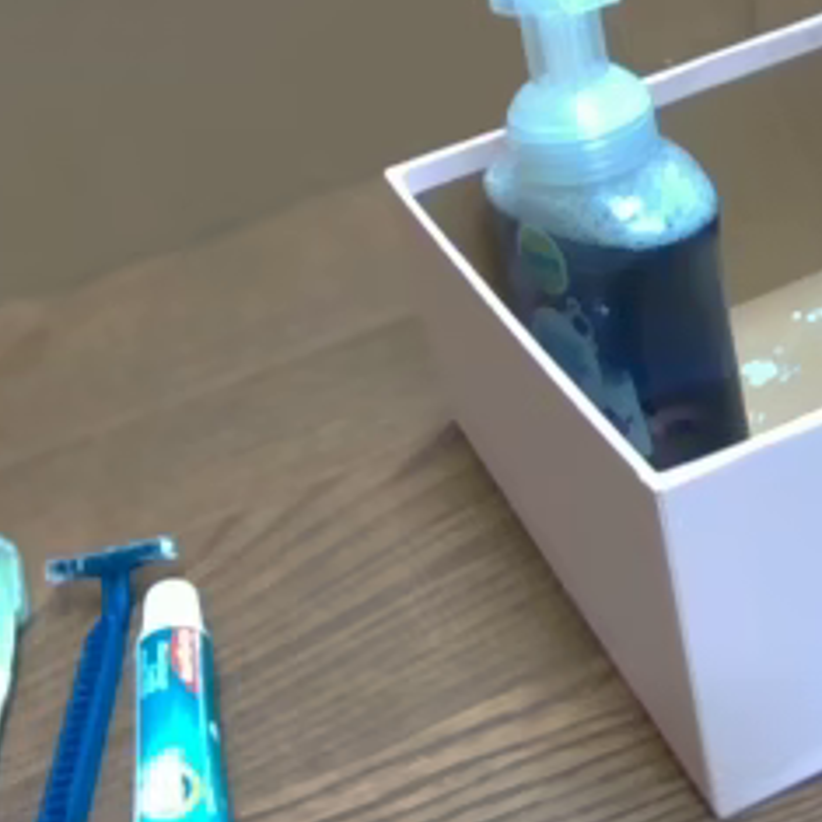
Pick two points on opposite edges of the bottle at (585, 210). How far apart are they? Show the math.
Actual size ≈ 6.1 cm
Edges: (501, 228), (713, 183)
Size in the image = sqrt((713 - 501)^2 + (228 - 183)^2) = 217 px
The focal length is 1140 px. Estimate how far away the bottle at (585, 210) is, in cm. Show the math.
Depth = focal length * actual size / size in the image = 1140 * 6.1 / 217 = 32.0 cm
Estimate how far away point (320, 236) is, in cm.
58.6
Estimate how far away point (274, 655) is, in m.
0.340
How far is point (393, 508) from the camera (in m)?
0.386
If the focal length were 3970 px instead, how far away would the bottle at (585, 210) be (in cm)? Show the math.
Depth = focal length * actual size / size in the image = 3970 * 6.1 / 217 = 111.6 cm
